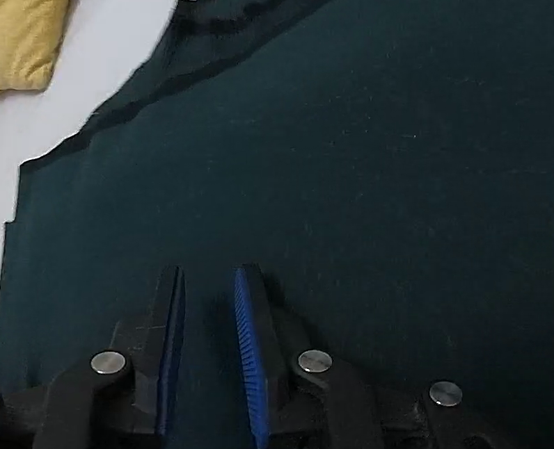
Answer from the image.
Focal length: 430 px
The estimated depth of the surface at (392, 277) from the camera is 0.105 metres.
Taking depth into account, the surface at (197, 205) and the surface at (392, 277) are 0.085 metres apart.
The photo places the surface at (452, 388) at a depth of 0.072 metres.
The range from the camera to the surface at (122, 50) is 0.293 metres.
